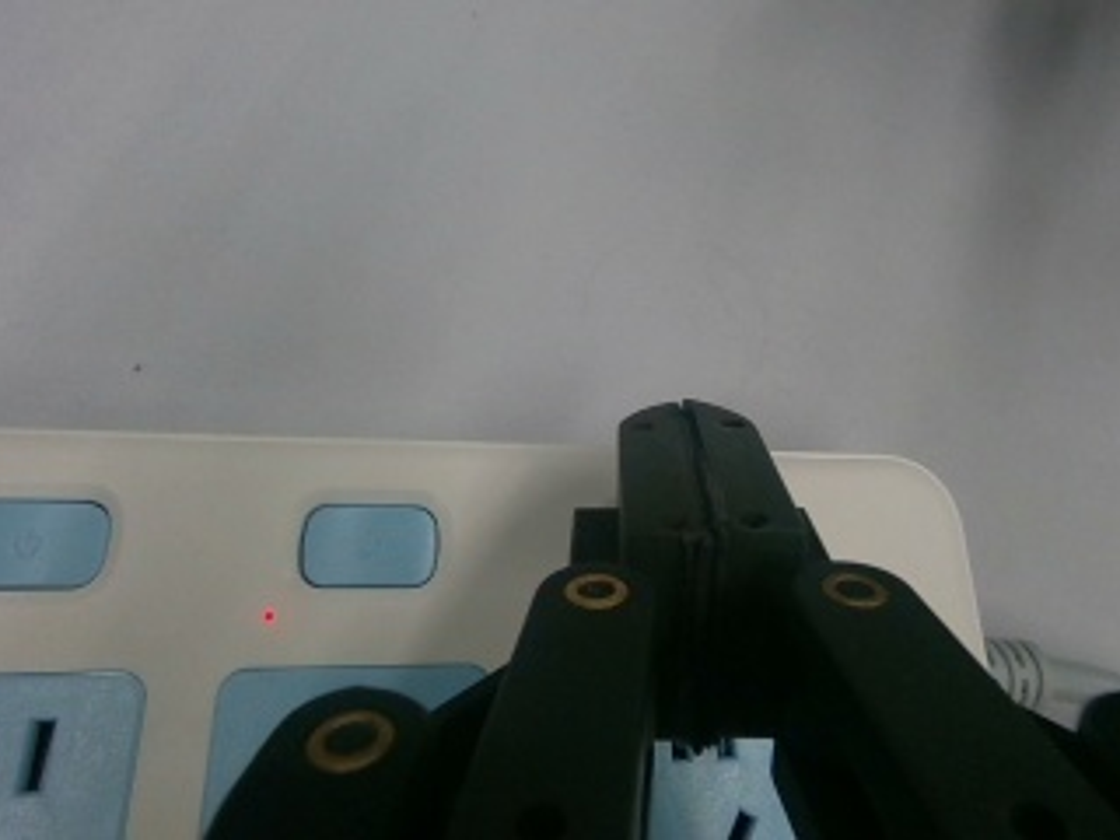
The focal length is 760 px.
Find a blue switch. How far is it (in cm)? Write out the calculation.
Location: (29, 544)
Endpoints: (28, 502), (28, 589)
Apparent size = 589 - 502 = 87 px
Real size ≈ 1.1 cm
Depth = focal length * real size / apparent size = 760 * 1.1 / 87 = 9.6 cm
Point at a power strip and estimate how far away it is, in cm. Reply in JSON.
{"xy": [197, 603], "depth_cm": 9.8}
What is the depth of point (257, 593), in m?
0.100
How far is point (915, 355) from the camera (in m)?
0.166
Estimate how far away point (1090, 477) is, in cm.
16.4
